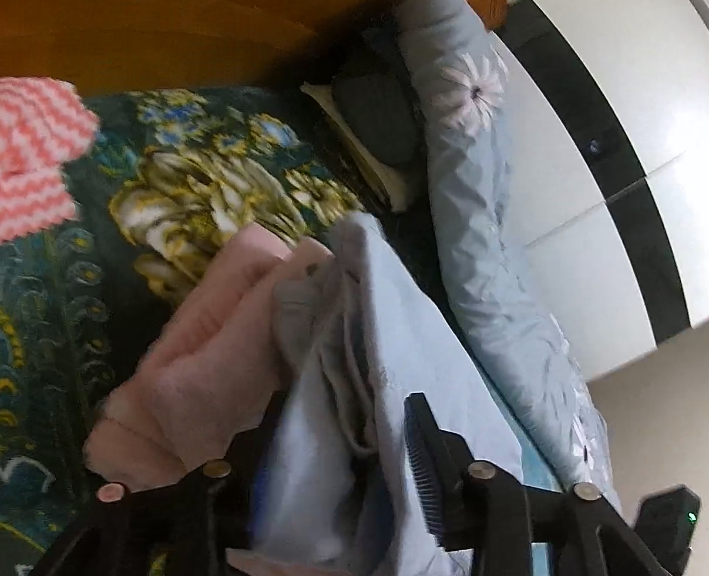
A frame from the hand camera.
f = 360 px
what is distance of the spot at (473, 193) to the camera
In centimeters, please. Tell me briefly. In this image, the depth of the spot at (473, 193) is roughly 48.5 cm.
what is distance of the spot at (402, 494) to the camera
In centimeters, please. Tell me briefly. In this image, the depth of the spot at (402, 494) is roughly 9.6 cm.
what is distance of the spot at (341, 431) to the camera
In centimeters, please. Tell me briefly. In this image, the depth of the spot at (341, 431) is roughly 11.1 cm.
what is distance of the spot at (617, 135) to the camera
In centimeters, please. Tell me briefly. In this image, the depth of the spot at (617, 135) is roughly 130.0 cm.
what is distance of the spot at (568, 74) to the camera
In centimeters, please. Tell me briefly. In this image, the depth of the spot at (568, 74) is roughly 126.1 cm.
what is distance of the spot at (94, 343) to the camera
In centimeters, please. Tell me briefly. In this image, the depth of the spot at (94, 343) is roughly 16.8 cm.
